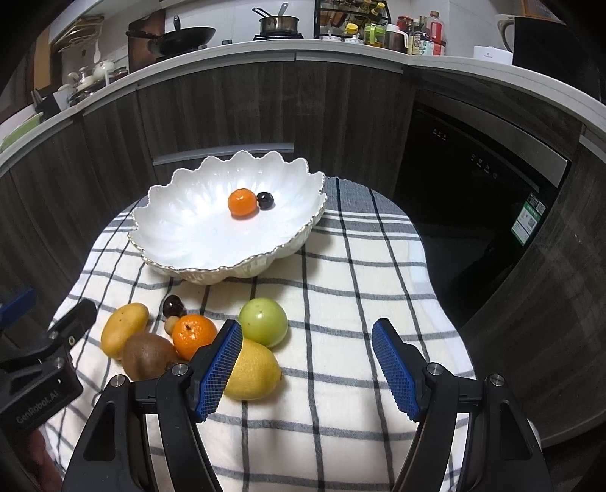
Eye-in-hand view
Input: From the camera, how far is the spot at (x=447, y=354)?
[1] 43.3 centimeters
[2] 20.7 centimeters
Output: [2]
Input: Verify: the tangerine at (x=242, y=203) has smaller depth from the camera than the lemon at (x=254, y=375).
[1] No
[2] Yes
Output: [1]
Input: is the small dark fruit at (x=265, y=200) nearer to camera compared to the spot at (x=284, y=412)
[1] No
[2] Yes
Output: [1]
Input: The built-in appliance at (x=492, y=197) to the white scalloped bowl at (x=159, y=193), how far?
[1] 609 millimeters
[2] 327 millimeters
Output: [1]
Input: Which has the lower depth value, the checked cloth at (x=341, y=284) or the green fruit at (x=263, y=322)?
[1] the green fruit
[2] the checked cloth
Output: [1]
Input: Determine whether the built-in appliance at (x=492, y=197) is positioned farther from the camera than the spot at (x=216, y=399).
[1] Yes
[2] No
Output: [1]
